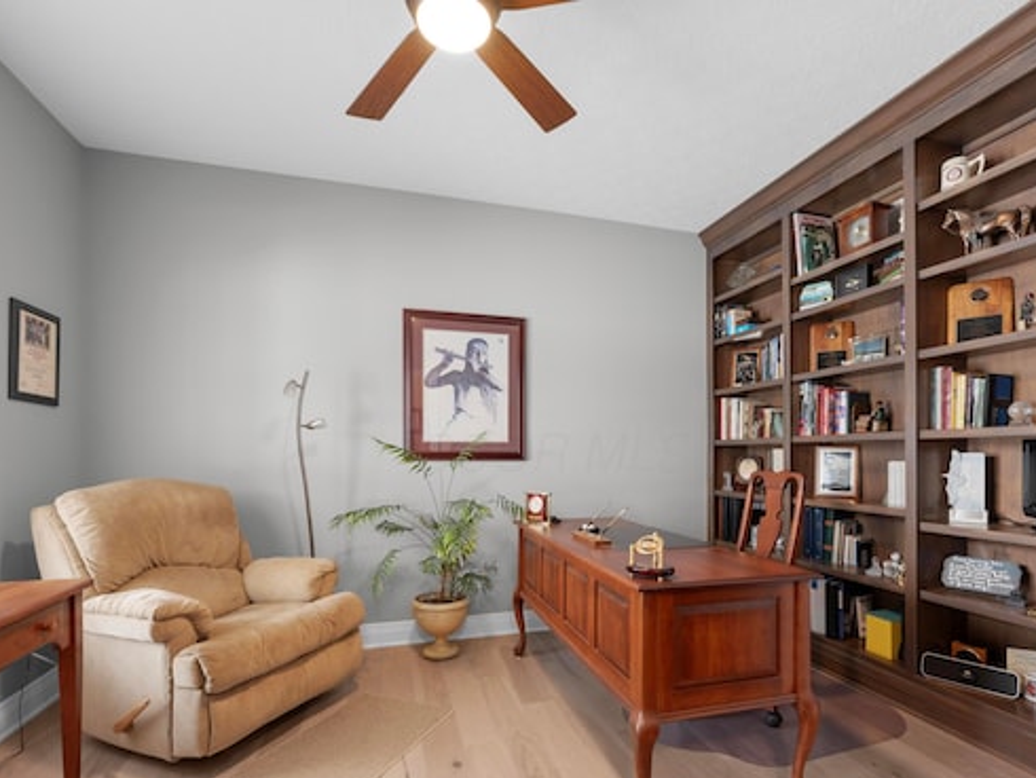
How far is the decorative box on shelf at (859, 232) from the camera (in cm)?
293.9
